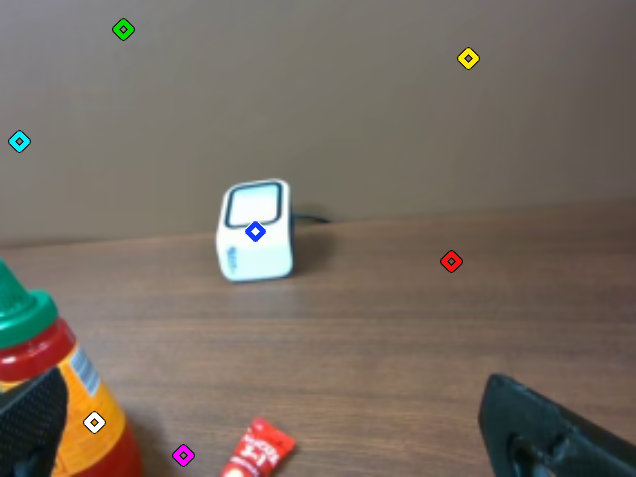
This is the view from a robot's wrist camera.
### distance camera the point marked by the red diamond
49.8 centimeters.

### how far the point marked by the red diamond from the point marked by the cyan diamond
68.1 centimeters.

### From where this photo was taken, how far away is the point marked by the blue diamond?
50.4 centimeters.

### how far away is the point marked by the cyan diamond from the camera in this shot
65.3 centimeters.

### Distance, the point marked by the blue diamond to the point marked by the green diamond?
33.7 centimeters.

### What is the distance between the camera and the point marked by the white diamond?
24.4 centimeters.

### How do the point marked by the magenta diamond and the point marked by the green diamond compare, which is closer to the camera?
The point marked by the magenta diamond.

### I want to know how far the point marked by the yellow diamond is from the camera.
52.3 centimeters.

